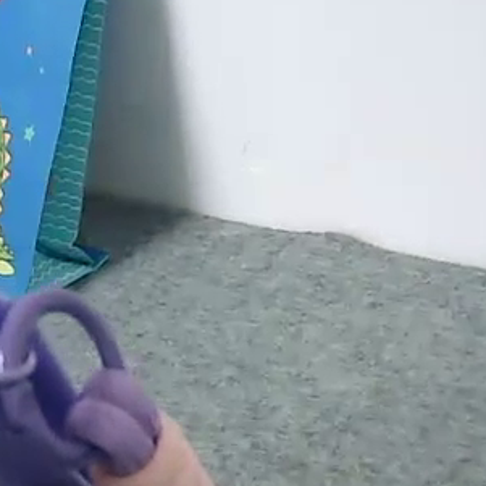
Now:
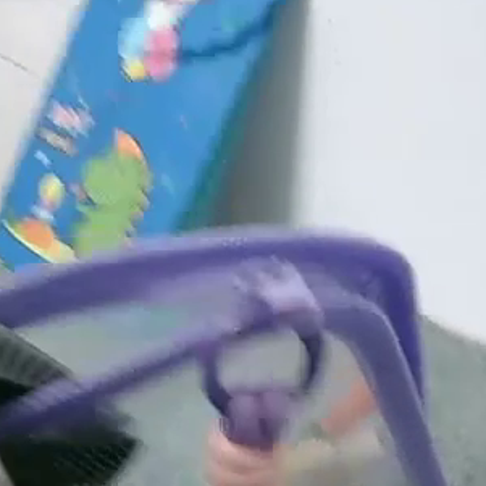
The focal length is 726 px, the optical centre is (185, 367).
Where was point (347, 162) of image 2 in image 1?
[235, 72]
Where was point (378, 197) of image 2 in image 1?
[277, 108]
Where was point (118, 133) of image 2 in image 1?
out of view
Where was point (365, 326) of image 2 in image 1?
moved
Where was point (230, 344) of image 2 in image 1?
moved
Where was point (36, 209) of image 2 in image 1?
out of view
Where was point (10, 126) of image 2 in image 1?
out of view
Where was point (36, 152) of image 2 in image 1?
out of view
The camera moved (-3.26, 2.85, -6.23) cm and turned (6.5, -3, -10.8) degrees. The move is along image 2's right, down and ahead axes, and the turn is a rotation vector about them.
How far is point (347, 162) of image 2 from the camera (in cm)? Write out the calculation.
Same point in image 1: (235, 72)
Lens distortion: small
Corrected for the turn = (235, 72) rotated by (-6.5, 3, 10.8) degrees = (316, 179)
Shift in x = 316 - 347 = -31 px
Pixels from centre = 316 - 185 = 131 px
Depth = (focal length * move right - pixels from centre * move ahead) / shift = (726 * (-3.26) - 131 * (-6.23)) / (-31) = (-2366.76 - (-816.13)) / (-31) = -1550.63 / (-31) = 50.0 cm
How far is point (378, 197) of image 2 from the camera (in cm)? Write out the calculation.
Same point in image 1: (277, 108)
Lens distortion: small
Corrected for the turn = (277, 108) rotated by (-6.5, 3, 10.8) degrees = (351, 220)
Shift in x = 351 - 378 = -27 px
Pixels from centre = 351 - 185 = 166 px
Depth = (focal length * move right - pixels from centre * move ahead) / shift = (726 * (-3.26) - 166 * (-6.23)) / (-27) = (-2366.76 - (-1034.18)) / (-27) = -1332.58 / (-27) = 49.4 cm
